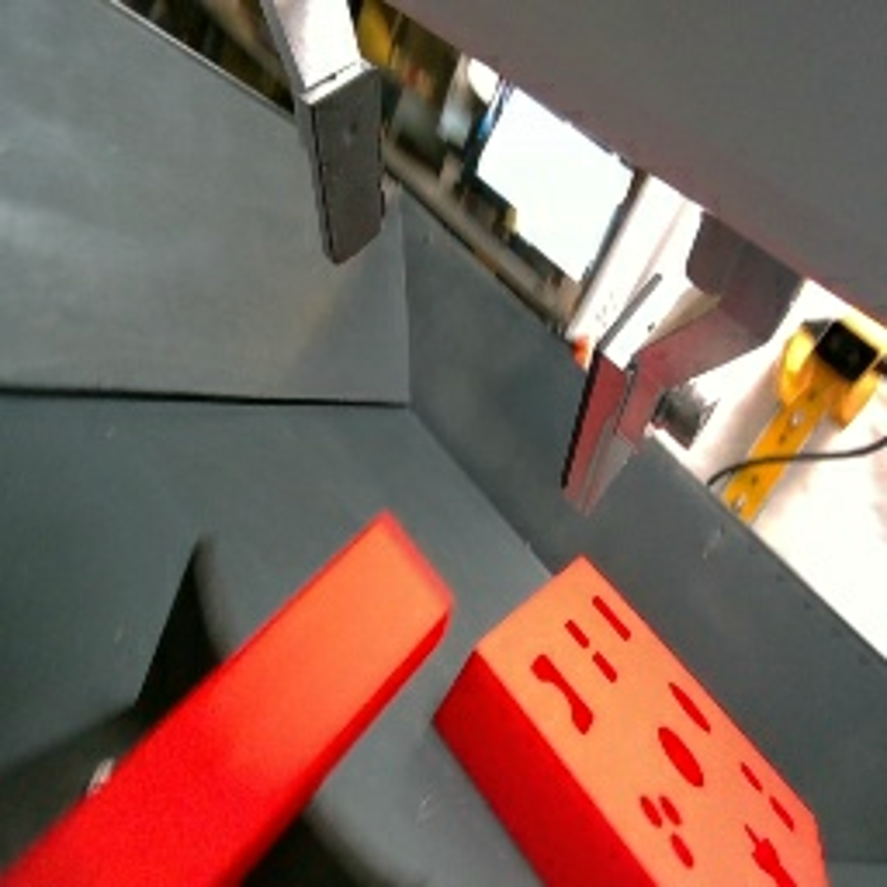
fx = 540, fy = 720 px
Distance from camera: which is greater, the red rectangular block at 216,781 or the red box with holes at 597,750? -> The red box with holes
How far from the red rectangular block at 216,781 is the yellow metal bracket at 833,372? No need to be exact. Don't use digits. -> Five hundred sixty-three millimetres
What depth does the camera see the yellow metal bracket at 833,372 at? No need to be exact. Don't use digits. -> Four hundred ninety-four millimetres
